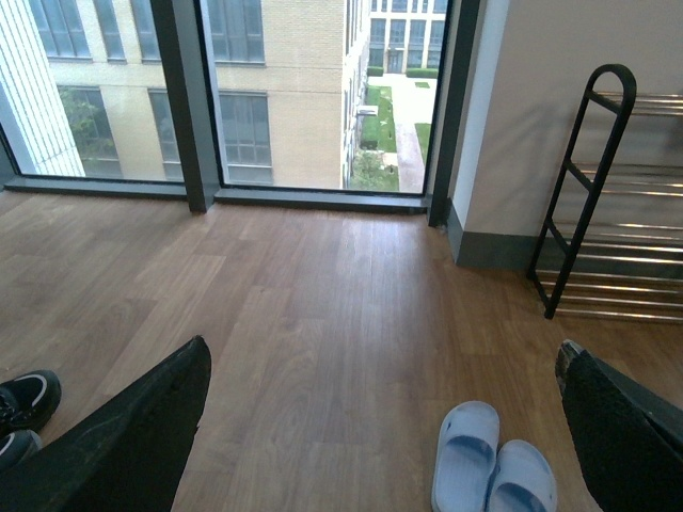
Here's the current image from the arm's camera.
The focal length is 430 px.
Seen from the camera, which is farther off, the black shoe at pixel <24, 400> or the point at <152, 232>? Tell me briefly.
My answer is the point at <152, 232>.

Pick the nearer of the point at <228, 115> and the point at <170, 72>. Tell me briefly.
That would be the point at <170, 72>.

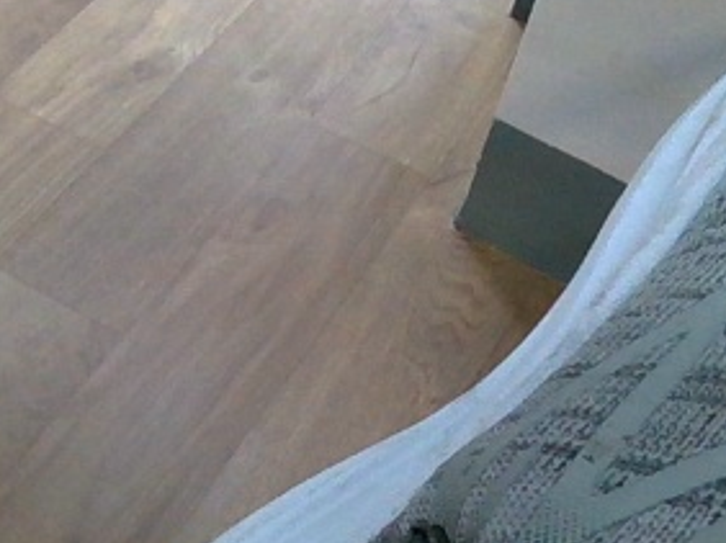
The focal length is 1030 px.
Seen from the camera, which is farther off, the point at <508, 191> or the point at <428, 29>? Tell me briefly.
My answer is the point at <428, 29>.

Pick the nearer of the point at <374, 176> and the point at <691, 523>. Tell me briefly.
That would be the point at <691, 523>.

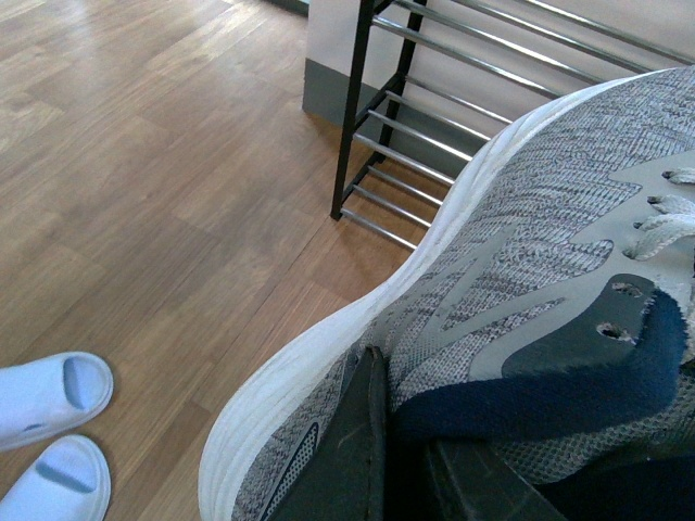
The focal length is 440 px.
Seen from the camera, which is farther off, the point at <413, 263> or the point at <510, 259>? Tell me briefly.
My answer is the point at <413, 263>.

Pick the nearer of the point at <292, 470> and the point at <261, 93>. Tell me briefly.
That would be the point at <292, 470>.

